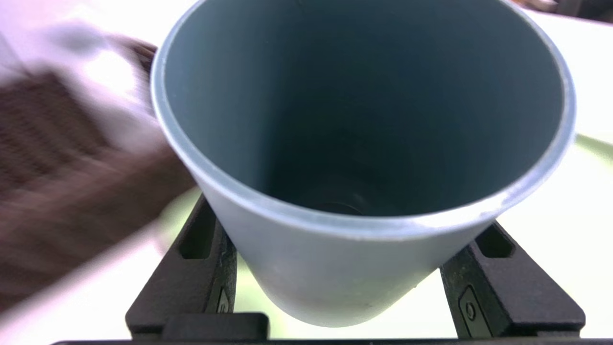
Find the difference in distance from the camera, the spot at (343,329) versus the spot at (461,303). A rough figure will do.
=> 136 millimeters
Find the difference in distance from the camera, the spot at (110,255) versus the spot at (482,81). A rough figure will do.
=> 202 millimeters
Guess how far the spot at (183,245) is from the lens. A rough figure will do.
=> 77 millimeters
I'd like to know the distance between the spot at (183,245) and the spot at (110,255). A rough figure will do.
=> 248 millimeters
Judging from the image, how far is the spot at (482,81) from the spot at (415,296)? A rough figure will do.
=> 200 millimeters
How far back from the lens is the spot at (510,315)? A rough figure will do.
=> 60 millimeters
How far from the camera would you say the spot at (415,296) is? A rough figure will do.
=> 228 millimeters
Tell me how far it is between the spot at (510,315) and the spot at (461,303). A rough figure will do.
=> 21 millimeters
